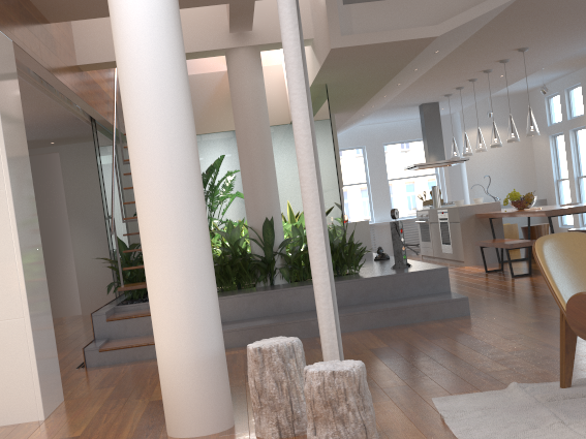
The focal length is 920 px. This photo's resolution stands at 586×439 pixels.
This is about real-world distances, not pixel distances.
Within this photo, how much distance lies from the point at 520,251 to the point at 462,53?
5.00 m

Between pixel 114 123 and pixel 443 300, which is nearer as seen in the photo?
pixel 443 300

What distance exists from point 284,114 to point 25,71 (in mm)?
6185

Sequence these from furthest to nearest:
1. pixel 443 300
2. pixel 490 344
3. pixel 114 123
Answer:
1. pixel 114 123
2. pixel 443 300
3. pixel 490 344

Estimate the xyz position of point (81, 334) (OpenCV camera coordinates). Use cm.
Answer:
(-231, 126, 1000)

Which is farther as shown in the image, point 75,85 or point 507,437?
point 75,85

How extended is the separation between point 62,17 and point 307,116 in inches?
133

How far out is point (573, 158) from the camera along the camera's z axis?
15.2m

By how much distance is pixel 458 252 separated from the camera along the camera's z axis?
12.9 metres

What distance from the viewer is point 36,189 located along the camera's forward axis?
42.0ft

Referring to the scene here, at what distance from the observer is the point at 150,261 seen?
431cm

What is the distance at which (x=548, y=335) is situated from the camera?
5886 millimetres

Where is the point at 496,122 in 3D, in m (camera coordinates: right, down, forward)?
(3.77, -1.79, 17.04)

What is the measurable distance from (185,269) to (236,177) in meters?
8.62

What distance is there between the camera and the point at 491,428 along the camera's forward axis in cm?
371

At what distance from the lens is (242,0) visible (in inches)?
288

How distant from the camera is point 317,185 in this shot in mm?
4569

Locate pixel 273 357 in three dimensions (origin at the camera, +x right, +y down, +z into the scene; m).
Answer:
(-0.09, 0.61, 4.03)

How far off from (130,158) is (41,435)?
1574 mm

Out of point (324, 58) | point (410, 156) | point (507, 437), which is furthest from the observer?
point (410, 156)

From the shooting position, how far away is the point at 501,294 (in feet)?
28.1

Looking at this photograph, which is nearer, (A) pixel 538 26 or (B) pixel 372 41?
(B) pixel 372 41

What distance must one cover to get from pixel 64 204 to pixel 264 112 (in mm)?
5215
